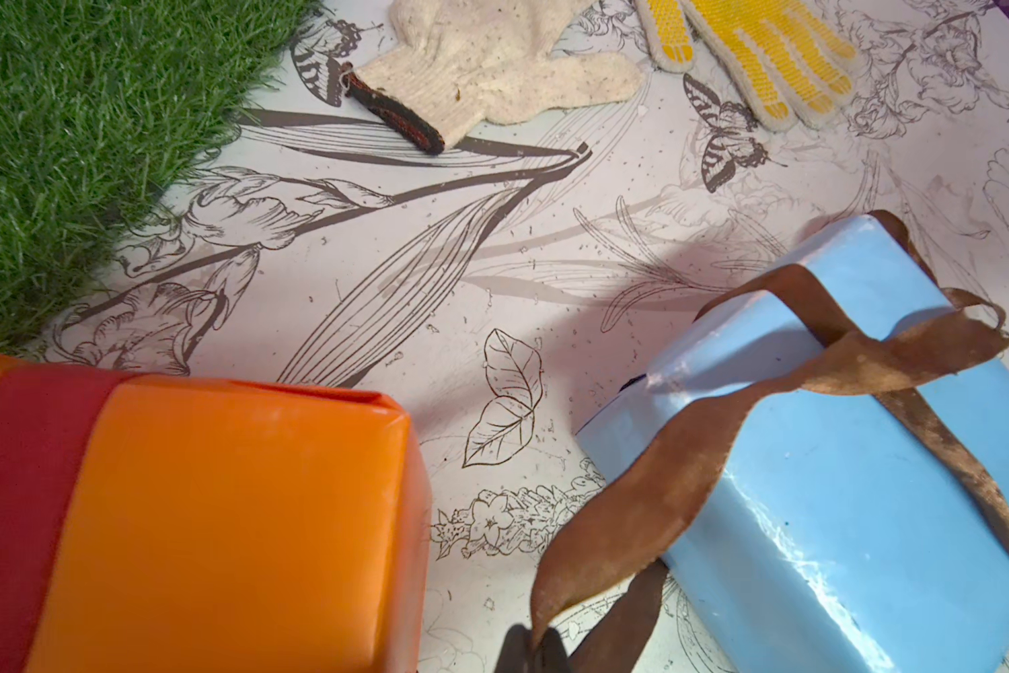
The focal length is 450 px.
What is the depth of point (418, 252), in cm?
23.4
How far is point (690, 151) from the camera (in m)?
0.290
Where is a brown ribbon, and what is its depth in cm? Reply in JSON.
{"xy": [847, 374], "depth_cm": 15.2}
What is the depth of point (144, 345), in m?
0.197
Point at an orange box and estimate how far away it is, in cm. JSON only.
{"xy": [169, 540], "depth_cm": 8.0}
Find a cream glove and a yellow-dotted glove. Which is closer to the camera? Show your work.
Cream glove: pixel (470, 71), depth ≈ 26.5 cm
Yellow-dotted glove: pixel (788, 60), depth ≈ 32.7 cm
Compare the depths: 26.5 < 32.7
Closer to the camera: cream glove
